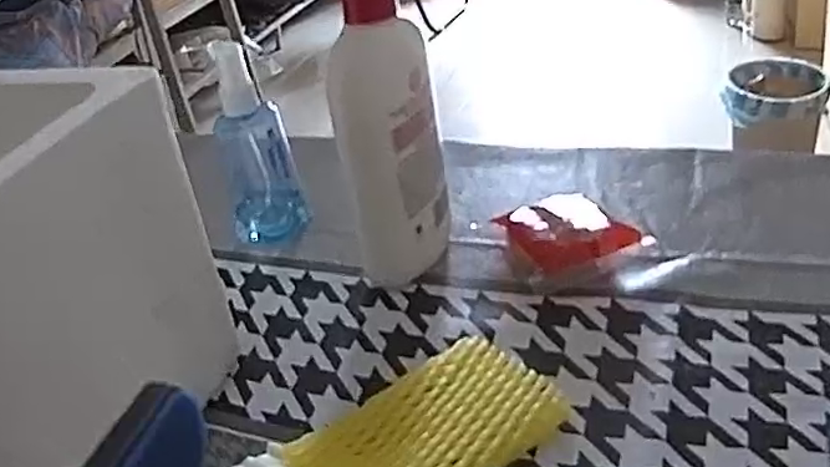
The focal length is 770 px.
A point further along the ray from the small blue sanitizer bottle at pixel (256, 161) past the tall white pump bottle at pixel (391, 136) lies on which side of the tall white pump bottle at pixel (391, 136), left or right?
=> Right.
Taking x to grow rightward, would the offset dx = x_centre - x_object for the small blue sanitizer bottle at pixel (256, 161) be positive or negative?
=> Positive.
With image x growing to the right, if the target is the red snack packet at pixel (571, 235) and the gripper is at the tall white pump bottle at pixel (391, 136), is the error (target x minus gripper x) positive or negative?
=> Positive.
